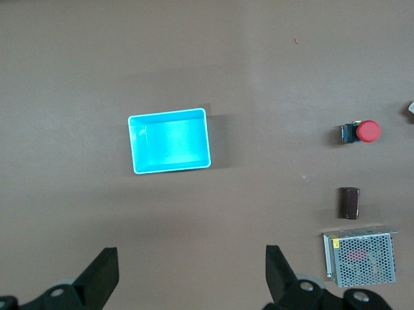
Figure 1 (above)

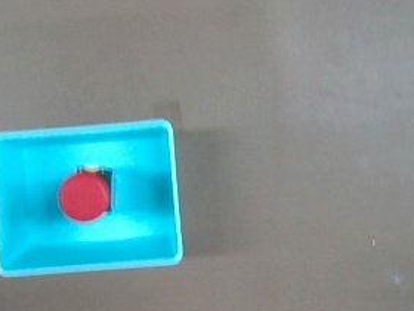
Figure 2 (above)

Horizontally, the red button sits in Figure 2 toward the left.
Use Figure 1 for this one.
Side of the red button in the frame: right.
